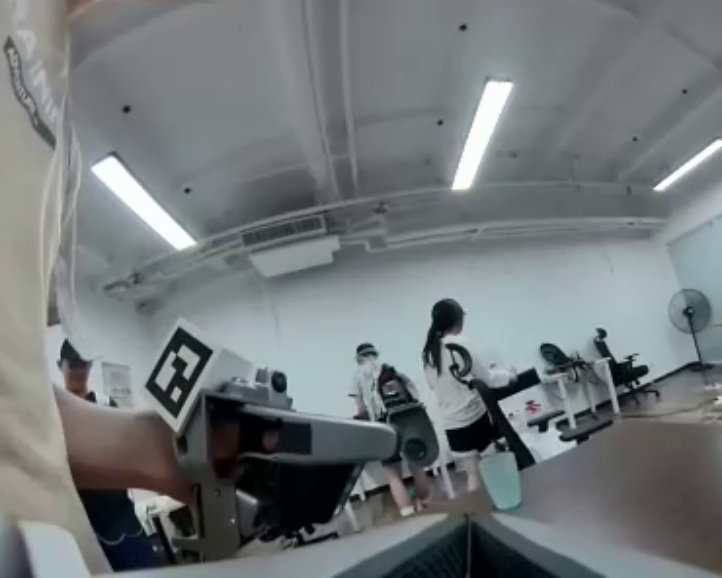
Operator: Can you see whether the spot at <592, 229> or the spot at <613, 526> is farther from the camera?
Robot: spot at <592, 229>
Operator: Estimate depth: the spot at <697, 288>. In meters, please. Leave out the unit.
Robot: 2.85
Operator: Is the spot at <580, 221> more distant from the camera than 3 m? (yes/no)
Robot: yes
Operator: depth from camera for the spot at <447, 196>
In meters, please. Leave out the unit.
Robot: 3.77
Operator: What is the depth value of the spot at <358, 299> (meters)? Leave out the unit.
Robot: 3.84
Operator: Report the depth value at the spot at <504, 219>. In meters, please. Leave out the unit.
Robot: 3.72
Operator: How far is the spot at <592, 229> to the spot at <580, 221> (meters)? Leave out the unit.
Robot: 0.57
